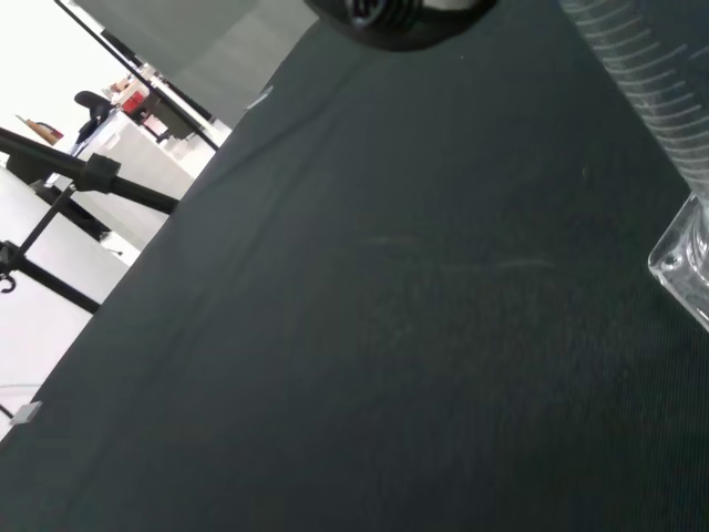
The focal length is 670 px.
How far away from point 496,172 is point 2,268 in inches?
27.70

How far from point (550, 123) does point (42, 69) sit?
19.198 ft

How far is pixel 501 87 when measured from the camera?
0.320m

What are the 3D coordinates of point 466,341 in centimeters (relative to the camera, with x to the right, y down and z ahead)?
(3.4, 2.3, 20.8)

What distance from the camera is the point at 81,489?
350 mm

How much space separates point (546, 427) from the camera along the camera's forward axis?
16.4cm

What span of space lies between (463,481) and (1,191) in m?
2.421

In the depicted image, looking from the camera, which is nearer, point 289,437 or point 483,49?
point 289,437

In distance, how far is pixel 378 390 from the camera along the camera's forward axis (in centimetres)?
22.3

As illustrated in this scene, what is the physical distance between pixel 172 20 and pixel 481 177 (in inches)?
74.84

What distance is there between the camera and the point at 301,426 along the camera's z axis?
242 mm

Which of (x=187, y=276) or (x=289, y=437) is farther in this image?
(x=187, y=276)

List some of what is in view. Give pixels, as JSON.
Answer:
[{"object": "graduated cylinder", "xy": [654, 83]}]

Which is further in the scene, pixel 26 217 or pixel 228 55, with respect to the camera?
pixel 26 217

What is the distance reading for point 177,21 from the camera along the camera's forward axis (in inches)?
76.61

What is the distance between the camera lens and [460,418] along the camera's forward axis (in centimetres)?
18.7

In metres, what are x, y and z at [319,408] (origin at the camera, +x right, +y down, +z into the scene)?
(-0.014, 0.051, 0.241)

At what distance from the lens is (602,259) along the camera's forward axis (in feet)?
0.625
